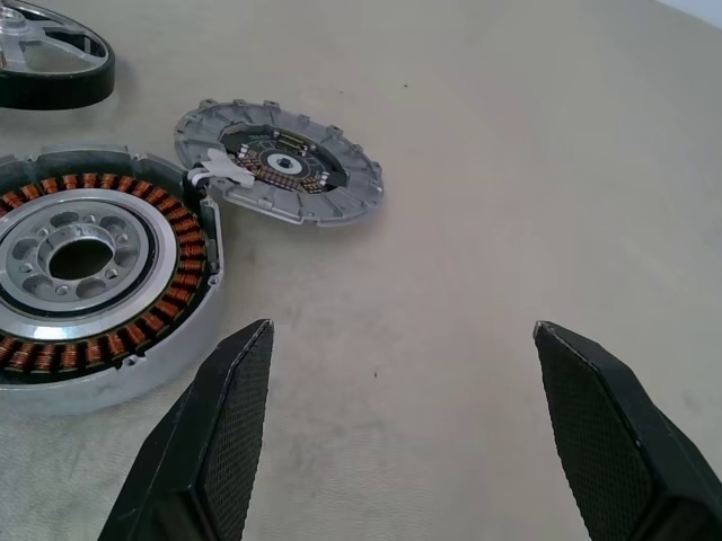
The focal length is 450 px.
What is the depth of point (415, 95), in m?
0.28
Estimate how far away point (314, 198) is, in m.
0.18
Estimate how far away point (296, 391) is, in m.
0.16
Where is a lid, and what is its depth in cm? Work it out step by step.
Location: (289, 168)
Opposite edges: (178, 124), (380, 200)
Span in pixels = sqrt((380 - 178)**2 + (200 - 124)**2) = 216 px
Real span ~ 9.0 cm
Depth = focal length * real span / span in pixels = 450 * 9.0 / 216 = 18.8 cm
